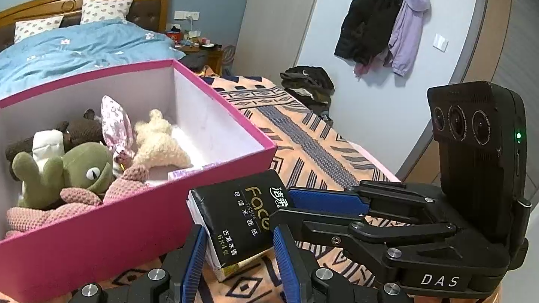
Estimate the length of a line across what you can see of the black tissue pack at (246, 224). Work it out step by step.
True size: about 4.8 cm
Edges: (232, 180), (258, 258)
Size in pixels = sqrt((258 - 232)^2 + (258 - 180)^2) = 82 px
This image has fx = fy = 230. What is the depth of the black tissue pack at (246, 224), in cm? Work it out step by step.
Distance from the camera = focal length * true size / size in pixels = 230 * 4.8 / 82 = 13.5 cm
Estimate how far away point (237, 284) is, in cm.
21.2
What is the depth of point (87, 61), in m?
0.73
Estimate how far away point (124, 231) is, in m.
0.15
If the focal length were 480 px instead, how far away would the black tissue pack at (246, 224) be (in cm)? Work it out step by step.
Distance from the camera = focal length * true size / size in pixels = 480 * 4.8 / 82 = 28.1 cm
